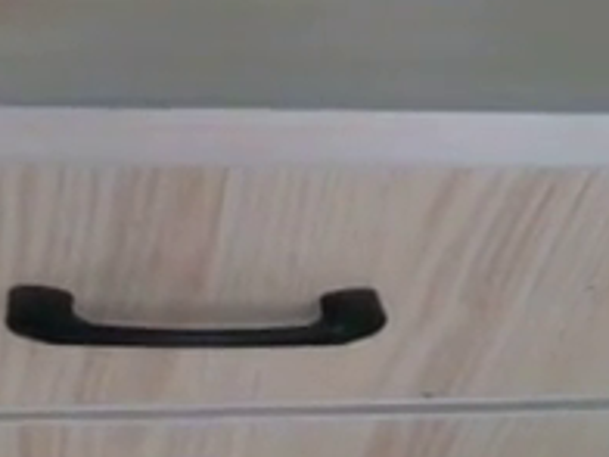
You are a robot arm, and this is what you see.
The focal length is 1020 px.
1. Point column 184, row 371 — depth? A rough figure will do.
36 cm
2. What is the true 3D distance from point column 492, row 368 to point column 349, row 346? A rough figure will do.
6 cm
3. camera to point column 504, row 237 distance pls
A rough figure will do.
34 cm
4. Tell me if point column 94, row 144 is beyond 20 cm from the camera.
yes
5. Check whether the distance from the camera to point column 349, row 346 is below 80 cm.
yes
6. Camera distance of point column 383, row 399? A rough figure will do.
39 cm
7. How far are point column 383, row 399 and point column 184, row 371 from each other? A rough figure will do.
8 cm
